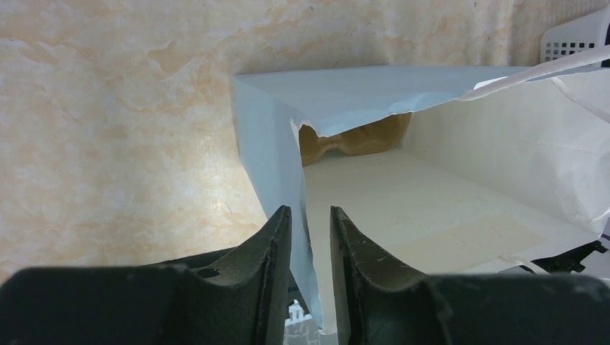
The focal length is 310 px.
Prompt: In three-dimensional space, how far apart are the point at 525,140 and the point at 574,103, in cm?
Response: Somewhere around 4.6 cm.

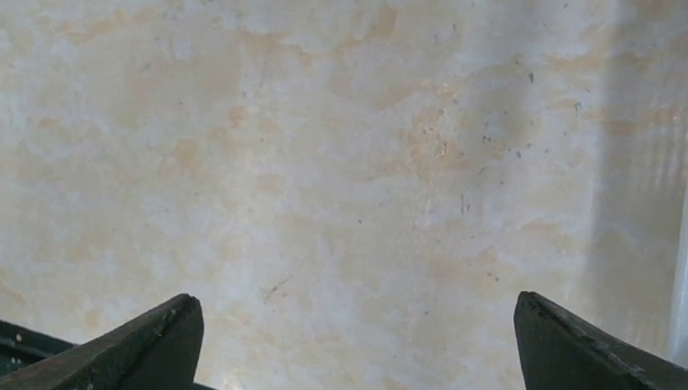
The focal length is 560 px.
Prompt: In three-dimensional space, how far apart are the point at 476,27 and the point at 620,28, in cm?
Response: Somewhere around 7.4 cm.

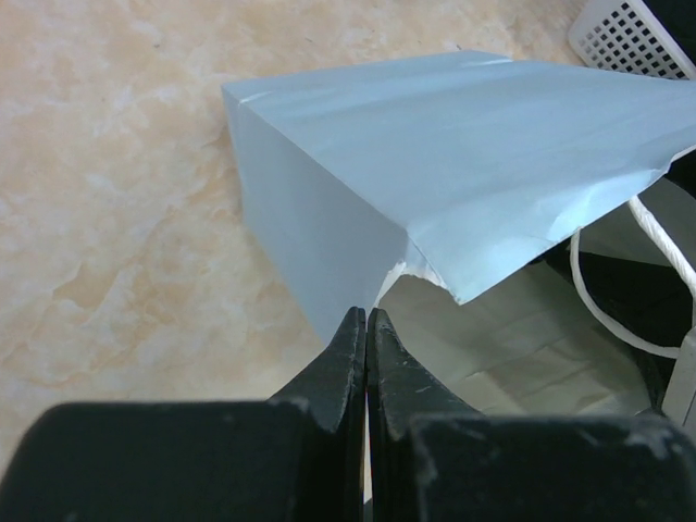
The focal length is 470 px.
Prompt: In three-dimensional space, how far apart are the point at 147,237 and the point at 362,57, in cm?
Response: Somewhere around 25.4 cm.

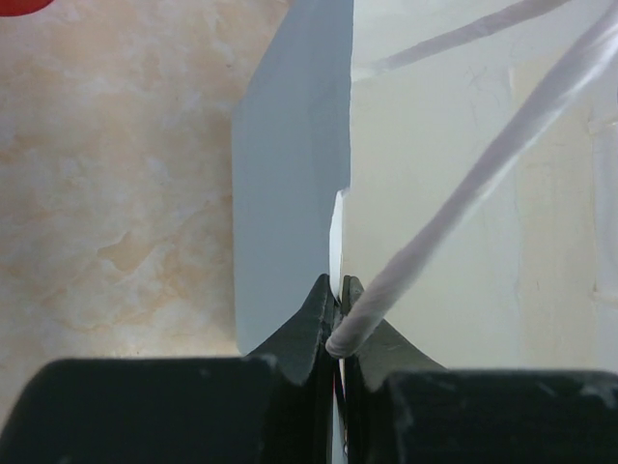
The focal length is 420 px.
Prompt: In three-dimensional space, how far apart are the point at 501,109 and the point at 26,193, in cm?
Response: Somewhere around 34.9 cm.

